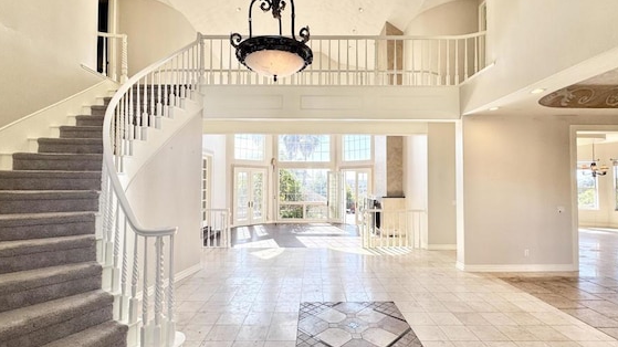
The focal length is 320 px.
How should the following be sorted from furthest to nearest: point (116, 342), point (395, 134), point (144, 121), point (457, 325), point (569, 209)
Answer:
point (395, 134), point (569, 209), point (144, 121), point (457, 325), point (116, 342)

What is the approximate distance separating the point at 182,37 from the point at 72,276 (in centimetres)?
671

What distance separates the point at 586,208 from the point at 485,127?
8.73 metres

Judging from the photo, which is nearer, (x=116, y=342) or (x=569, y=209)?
(x=116, y=342)

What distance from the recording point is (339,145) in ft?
38.5

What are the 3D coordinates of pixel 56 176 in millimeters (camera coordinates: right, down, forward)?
(-2330, 27, 2968)

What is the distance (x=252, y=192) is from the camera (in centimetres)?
1119

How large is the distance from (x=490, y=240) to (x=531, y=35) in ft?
10.1

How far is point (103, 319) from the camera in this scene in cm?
219

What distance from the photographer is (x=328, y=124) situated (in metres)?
6.30

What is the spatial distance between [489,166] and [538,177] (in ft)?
2.68

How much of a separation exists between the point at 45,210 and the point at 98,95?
112 inches

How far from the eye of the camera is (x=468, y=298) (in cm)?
388

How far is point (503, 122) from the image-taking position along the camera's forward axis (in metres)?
5.04

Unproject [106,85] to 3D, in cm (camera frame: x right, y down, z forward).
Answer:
(-324, -141, 515)

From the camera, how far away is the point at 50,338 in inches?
75.2

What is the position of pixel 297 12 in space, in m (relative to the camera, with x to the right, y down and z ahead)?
(-0.26, -3.90, 7.71)

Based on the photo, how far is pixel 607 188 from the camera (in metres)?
10.2

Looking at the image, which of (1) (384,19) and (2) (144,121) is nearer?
(2) (144,121)

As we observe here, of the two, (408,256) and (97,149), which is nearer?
(97,149)

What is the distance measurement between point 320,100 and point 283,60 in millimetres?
2459

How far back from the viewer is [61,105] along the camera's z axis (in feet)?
13.5

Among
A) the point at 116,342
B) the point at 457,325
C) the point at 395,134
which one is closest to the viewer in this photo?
the point at 116,342
